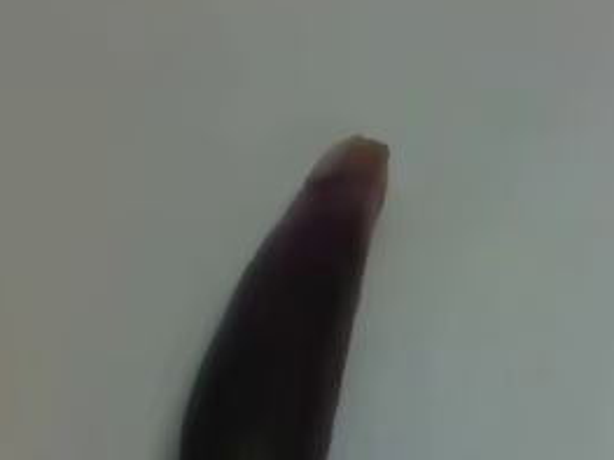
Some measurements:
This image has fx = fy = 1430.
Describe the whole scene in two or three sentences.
A long, dark purple object resembling an eggplant extends up from the bottom edge of the image, narrowing to a paler, yellowish-brown tip. The surface around it is plain and greyish, with nothing else on it. The image is dim and somewhat blurry.
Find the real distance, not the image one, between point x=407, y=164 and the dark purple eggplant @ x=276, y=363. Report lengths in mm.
Roughly 120 mm
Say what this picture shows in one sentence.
A dark purple, tapered object that looks like an eggplant lies on a plain pale grey surface, with its narrow end pointing up.
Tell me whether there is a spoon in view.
No, there's no spoon.
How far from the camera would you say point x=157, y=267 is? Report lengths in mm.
Roughly 490 mm
